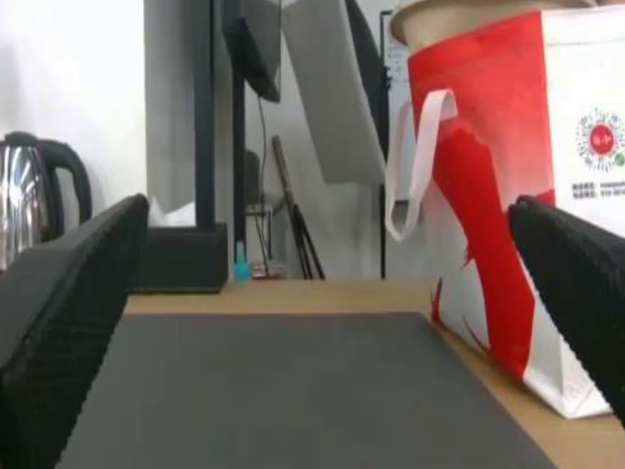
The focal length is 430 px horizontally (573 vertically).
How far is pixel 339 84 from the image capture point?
184.8 cm

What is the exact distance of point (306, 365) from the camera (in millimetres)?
527

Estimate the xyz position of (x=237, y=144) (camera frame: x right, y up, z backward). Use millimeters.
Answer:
(-269, 244, -1539)

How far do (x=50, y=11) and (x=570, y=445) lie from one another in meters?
1.04

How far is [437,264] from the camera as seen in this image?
0.56m

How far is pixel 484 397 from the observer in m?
0.46

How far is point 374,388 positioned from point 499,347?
0.14m

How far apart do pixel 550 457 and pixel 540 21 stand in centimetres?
28.7

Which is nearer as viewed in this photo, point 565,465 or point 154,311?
point 565,465

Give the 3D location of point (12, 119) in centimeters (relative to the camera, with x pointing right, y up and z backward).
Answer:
(-65.2, 18.7, -89.6)

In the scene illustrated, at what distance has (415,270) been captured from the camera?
301.5 centimetres

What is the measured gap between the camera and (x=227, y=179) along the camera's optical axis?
5.137 ft

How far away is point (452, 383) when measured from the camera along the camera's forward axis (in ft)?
1.59

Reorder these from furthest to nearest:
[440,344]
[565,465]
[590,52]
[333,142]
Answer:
[333,142] > [440,344] > [590,52] > [565,465]

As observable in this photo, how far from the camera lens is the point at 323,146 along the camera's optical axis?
88.65 inches

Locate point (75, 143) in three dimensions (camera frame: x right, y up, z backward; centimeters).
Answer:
(-51.5, 14.8, -90.5)

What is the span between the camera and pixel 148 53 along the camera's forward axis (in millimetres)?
911

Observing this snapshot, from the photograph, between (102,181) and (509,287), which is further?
(102,181)

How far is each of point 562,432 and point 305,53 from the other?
174.1 centimetres

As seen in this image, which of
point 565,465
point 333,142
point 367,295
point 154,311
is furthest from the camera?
point 333,142

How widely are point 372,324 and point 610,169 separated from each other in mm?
365

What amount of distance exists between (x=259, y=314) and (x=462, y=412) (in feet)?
1.22

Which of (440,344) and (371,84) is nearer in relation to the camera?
(440,344)
